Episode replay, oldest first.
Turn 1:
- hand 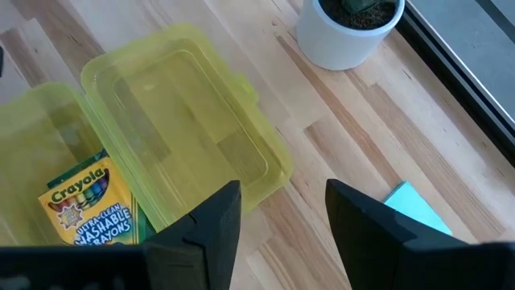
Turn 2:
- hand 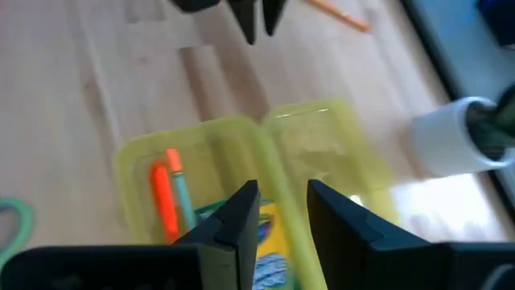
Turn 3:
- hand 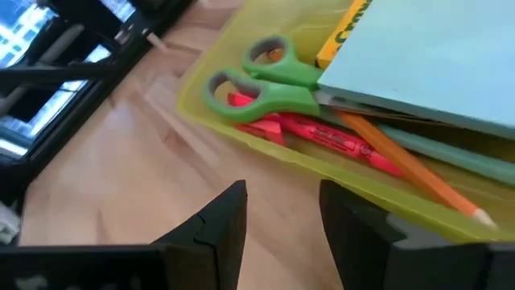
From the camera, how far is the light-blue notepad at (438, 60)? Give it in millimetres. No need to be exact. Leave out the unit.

87

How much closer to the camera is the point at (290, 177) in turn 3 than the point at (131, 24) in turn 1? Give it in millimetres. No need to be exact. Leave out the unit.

172

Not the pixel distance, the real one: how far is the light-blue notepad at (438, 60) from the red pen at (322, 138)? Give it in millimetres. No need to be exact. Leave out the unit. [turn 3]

56

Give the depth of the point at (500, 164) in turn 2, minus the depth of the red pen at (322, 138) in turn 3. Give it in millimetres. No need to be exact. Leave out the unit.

203

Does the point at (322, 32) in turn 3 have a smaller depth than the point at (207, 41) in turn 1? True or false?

True.

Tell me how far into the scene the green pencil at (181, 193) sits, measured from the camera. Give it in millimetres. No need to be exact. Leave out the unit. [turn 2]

267

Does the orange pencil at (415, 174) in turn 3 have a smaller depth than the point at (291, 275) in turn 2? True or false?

True.

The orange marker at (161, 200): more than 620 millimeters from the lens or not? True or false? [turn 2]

False.

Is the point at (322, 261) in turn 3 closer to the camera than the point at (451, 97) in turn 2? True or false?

True.

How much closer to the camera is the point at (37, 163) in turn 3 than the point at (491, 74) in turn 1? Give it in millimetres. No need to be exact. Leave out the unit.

882

